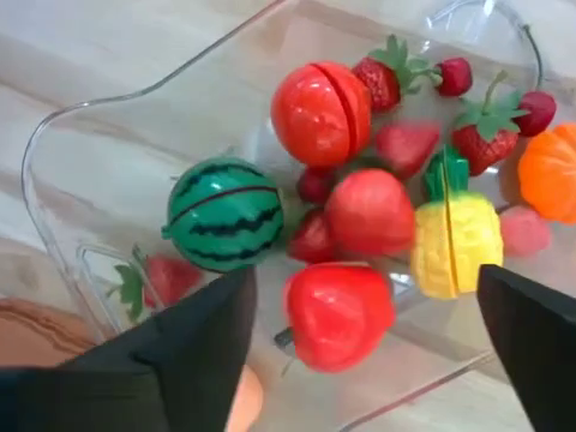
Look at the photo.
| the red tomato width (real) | 5.1 cm |
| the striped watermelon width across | 5.9 cm |
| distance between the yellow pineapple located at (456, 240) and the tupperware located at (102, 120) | 24.2 cm |
